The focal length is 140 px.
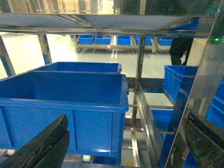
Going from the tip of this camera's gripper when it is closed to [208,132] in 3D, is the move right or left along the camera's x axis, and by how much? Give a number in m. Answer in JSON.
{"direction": "right", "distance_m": 0.044}

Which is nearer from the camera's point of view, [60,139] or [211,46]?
[60,139]

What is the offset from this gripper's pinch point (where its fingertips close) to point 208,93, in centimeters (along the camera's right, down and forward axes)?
(13.6, -1.2, 11.6)

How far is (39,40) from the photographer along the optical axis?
930 millimetres

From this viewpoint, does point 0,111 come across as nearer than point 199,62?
No

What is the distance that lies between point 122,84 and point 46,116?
10.22 inches

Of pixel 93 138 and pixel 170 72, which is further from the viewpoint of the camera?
pixel 170 72

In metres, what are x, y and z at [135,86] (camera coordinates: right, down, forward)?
(0.153, -0.004, 1.036)

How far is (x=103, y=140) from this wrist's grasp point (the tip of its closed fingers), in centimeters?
31.5

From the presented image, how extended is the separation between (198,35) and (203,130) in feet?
0.524

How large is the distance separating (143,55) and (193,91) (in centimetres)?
75.6

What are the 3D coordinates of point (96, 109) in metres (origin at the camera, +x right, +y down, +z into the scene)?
(-0.045, 0.054, 0.342)

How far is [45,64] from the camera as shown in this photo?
92.6 centimetres

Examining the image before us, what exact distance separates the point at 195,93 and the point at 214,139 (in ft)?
0.531

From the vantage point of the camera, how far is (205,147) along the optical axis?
0.252 feet

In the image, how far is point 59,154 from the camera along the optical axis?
89 millimetres

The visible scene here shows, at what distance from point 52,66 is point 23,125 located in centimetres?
62.0

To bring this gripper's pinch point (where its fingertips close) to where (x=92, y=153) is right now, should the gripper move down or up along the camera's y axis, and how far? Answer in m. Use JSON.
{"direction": "down", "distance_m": 0.169}

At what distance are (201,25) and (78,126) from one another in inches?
13.55

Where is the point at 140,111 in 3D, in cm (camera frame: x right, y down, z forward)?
(13.6, 13.0, 74.3)

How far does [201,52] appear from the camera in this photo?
19.1 cm

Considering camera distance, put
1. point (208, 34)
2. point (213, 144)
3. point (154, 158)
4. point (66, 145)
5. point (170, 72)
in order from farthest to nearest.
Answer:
point (170, 72) → point (154, 158) → point (208, 34) → point (66, 145) → point (213, 144)

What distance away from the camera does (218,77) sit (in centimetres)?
20.0

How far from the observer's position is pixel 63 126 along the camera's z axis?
94 millimetres

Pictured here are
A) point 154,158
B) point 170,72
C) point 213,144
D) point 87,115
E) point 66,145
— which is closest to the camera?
point 213,144

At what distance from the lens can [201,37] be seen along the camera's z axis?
0.189 meters

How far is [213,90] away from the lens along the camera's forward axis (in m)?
0.211
